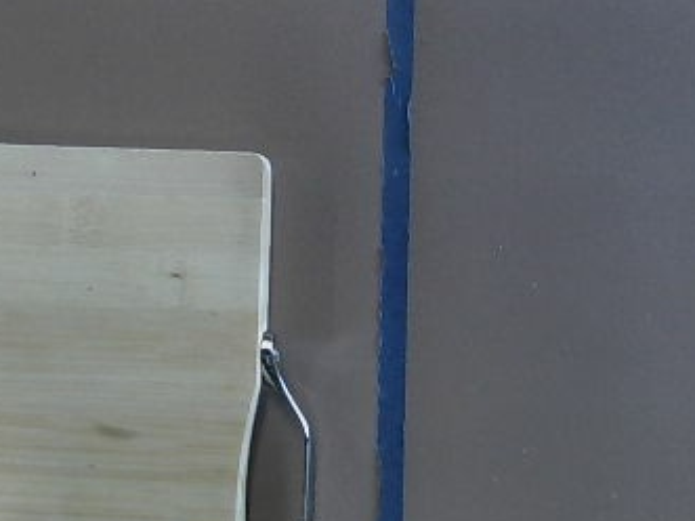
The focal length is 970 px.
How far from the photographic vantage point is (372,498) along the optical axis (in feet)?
1.141

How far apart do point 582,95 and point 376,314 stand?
0.353ft

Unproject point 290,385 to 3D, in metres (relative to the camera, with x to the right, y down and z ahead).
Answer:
(-0.020, 0.045, 0.350)

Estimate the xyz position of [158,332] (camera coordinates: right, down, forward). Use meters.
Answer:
(-0.066, 0.026, 0.343)

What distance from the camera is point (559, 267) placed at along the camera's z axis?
34.5cm

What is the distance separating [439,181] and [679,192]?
8.5 cm

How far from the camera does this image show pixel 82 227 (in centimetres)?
34.7

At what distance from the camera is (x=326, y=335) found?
0.350 meters

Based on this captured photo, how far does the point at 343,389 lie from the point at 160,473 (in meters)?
0.070

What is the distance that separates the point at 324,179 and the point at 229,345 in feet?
0.224

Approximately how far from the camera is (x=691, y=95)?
342 mm

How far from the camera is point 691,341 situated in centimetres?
34.0

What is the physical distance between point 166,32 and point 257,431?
0.487 feet

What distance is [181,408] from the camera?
342mm

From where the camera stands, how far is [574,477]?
343 mm

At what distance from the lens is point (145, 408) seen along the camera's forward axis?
34.3 cm

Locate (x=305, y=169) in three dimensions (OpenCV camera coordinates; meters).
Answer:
(-0.015, -0.033, 0.352)

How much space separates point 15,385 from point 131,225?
0.069m
